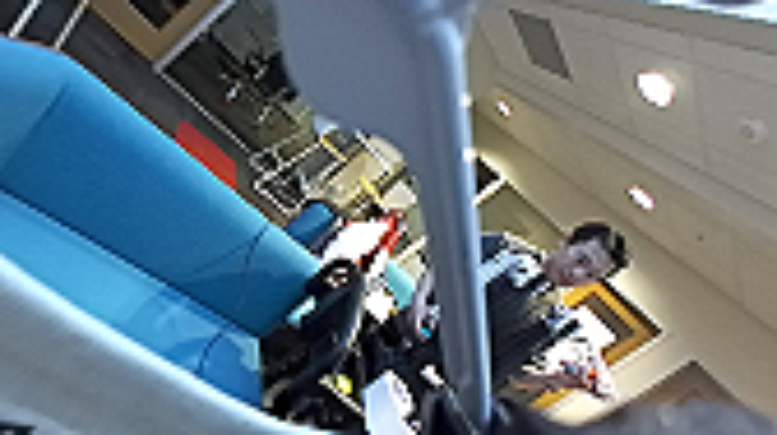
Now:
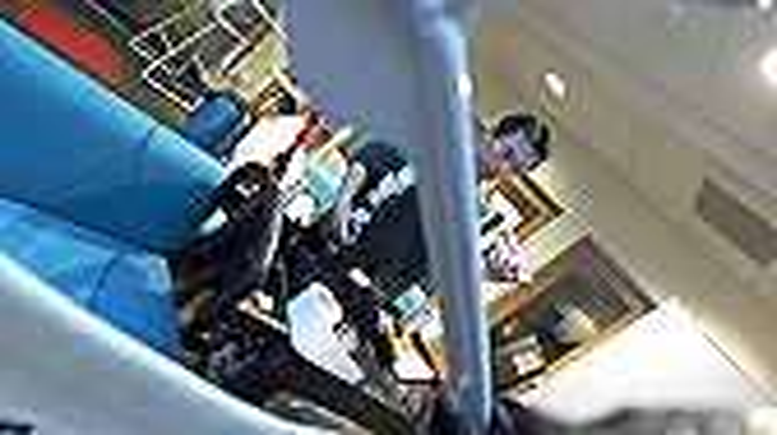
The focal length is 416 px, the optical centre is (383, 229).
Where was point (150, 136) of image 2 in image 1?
[262, 232]
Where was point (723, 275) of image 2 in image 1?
out of view
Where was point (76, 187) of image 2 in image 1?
[203, 270]
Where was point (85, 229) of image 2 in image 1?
[204, 307]
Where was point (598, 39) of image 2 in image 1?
[677, 156]
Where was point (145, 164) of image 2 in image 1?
[255, 255]
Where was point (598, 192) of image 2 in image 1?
[706, 312]
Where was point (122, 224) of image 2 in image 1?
[232, 305]
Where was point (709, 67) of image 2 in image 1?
out of view
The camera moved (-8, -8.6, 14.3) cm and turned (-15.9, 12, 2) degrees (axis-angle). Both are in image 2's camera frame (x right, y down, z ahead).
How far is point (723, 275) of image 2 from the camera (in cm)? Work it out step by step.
Match in image 1: out of view, so can't triangulate
Depth by eye: about 324.9 cm
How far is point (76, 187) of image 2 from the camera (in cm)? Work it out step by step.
Match in image 1: (203, 270)
Lens distortion: small
Without the rotation = (203, 270) rotated by (15.9, -12, -2) degrees = (84, 160)
Shift in y = 160 - 187 = -27 px
Pixels from centre = 160 - 229 = -69 px
Depth = (focal length * move down - pixels from centre * move ahead) / shift = (416 * (-8.6) - (-69) * 14.3) / (-27) = (-3577.6 - (-986.7)) / (-27) = -2590.9 / (-27) = 96.0 cm
